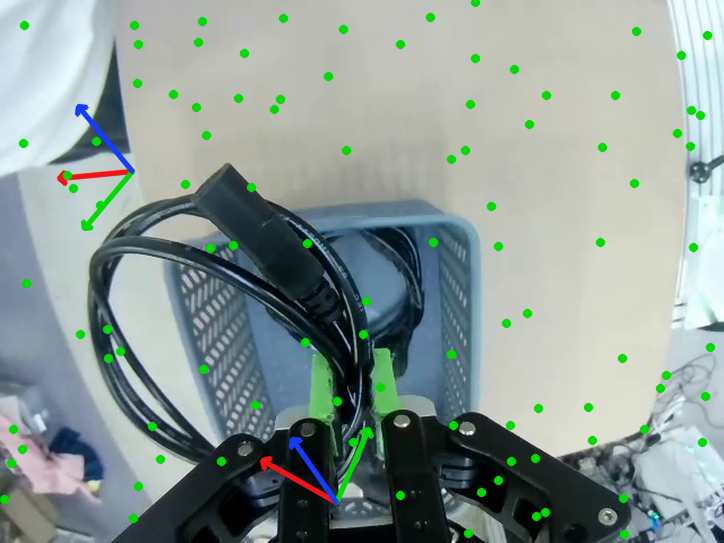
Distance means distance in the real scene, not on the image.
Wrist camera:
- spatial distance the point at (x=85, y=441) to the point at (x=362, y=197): 2.28 m
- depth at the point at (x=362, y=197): 0.38 m
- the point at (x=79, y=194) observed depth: 1.28 m
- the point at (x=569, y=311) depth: 0.42 m
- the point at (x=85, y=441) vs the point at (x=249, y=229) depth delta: 1.65 m
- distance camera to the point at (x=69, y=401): 1.67 m
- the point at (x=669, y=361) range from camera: 1.46 m
